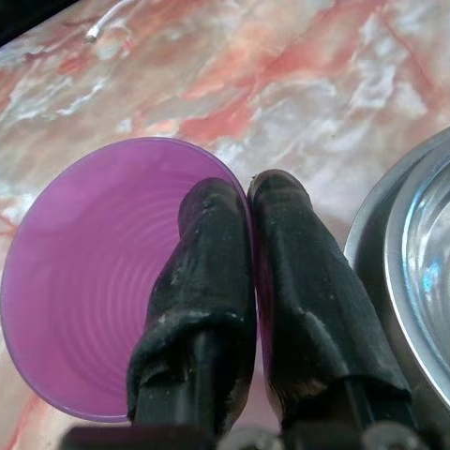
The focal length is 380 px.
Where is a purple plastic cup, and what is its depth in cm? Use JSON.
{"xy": [91, 272], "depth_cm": 13.3}
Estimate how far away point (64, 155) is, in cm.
34.2
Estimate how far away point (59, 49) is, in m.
0.52
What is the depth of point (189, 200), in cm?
8.8
